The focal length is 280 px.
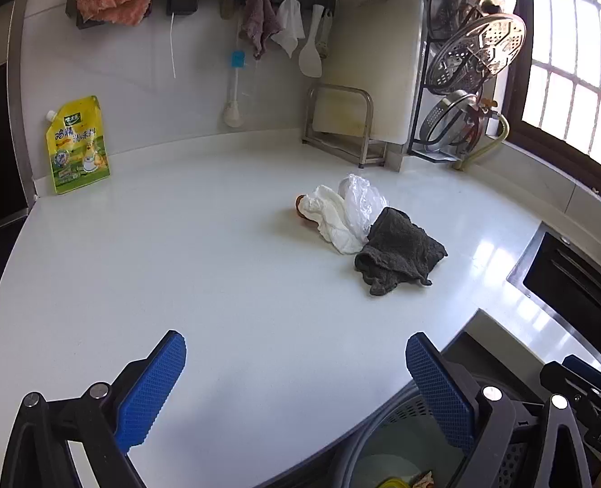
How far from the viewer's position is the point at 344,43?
0.531 metres

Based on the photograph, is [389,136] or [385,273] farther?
[389,136]

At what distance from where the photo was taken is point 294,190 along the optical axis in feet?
1.432

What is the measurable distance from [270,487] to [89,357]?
0.162m

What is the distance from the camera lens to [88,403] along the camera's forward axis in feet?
0.171

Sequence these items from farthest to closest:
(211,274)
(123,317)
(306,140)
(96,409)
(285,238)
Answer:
1. (306,140)
2. (285,238)
3. (211,274)
4. (123,317)
5. (96,409)

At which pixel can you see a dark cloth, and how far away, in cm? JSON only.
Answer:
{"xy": [400, 253], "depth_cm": 29.0}

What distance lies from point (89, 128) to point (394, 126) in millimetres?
600

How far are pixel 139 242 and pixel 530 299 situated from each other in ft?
1.617

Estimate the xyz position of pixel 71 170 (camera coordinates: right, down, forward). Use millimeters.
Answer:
(-445, -150, 387)

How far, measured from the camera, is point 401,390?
17.0 centimetres

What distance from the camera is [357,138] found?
597 mm

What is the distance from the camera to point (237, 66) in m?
0.509

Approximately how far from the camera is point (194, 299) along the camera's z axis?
8.82 inches

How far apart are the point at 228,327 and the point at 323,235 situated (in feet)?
0.513

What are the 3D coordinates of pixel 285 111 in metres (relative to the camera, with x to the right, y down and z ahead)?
(-0.038, -0.338, 0.649)

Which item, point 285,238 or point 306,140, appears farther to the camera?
point 306,140

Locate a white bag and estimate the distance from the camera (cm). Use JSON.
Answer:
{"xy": [341, 216], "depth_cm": 31.0}

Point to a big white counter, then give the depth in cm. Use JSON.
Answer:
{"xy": [206, 271], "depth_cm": 25.7}

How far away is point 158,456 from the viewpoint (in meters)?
0.111
